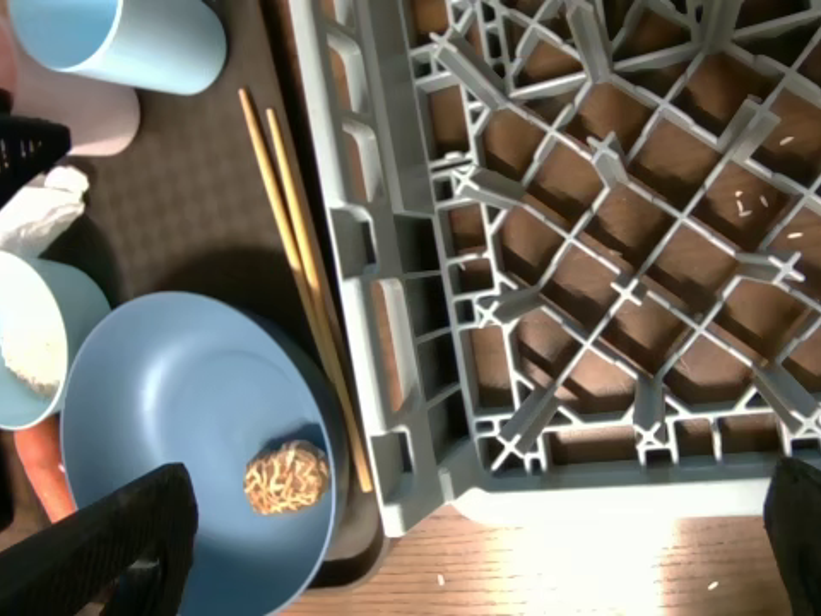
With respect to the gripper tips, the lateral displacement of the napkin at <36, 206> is 308mm left.
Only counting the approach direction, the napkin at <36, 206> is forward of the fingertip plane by 296mm.
